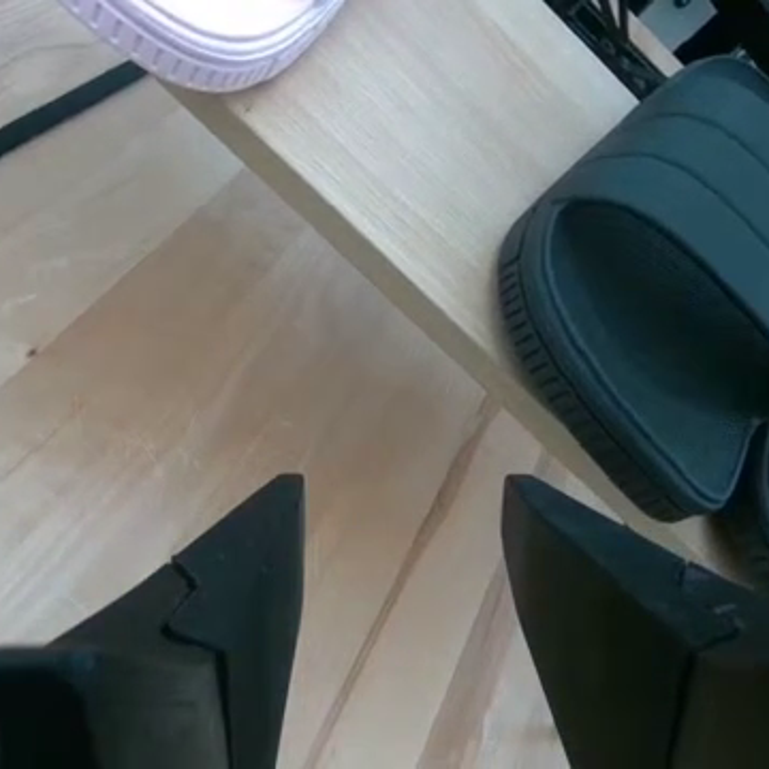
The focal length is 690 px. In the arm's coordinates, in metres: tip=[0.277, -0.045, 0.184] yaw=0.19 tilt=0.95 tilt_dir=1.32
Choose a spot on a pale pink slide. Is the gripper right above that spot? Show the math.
Pale pink slide: at (208, 43)
Where the gripper would land: (116, 645)
Offset right in the image: about -0.035 m (as if seen from straight overhead; perspective puts the point's pixel right of the landing spot)
Offset up in the image: about 0.124 m
Image right, in the arm's axes = (cos(yaw), sin(yaw)) = (cos(0.19), sin(0.19)) = (0.982, 0.189)
Image up, in the arm's axes = (-sin(yaw), cos(yaw)) = (-0.189, 0.982)
Move = offset right * image right + offset up * image up = -0.035 * (0.982, 0.189) + 0.124 * (-0.189, 0.982) = (-0.058, 0.115) m
Target = tip + move = (0.277, -0.045) + (-0.058, 0.115) = (0.219, 0.070) m
Length of the move = sqrt((-0.058)^2 + 0.115^2) = 0.129 m
Lined up (within 0.02 m)? 0.129 >= 0.02, so no
